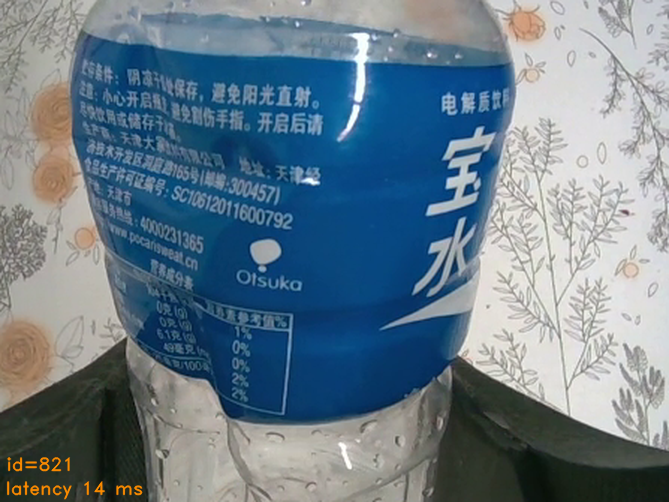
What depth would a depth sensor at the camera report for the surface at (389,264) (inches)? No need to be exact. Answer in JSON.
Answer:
{"estimate_in": 3}
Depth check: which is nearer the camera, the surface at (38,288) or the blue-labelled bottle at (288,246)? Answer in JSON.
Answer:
{"estimate": "blue-labelled bottle at (288,246)"}
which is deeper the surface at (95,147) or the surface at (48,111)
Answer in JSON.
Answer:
{"estimate": "surface at (48,111)"}
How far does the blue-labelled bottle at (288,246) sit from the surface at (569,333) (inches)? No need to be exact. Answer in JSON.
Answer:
{"estimate_in": 11}
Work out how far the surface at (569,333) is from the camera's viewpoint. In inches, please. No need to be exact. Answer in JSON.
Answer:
{"estimate_in": 12}
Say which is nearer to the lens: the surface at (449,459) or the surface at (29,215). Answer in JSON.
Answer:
{"estimate": "surface at (449,459)"}
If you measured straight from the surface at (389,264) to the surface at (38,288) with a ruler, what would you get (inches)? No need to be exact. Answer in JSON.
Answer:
{"estimate_in": 13}
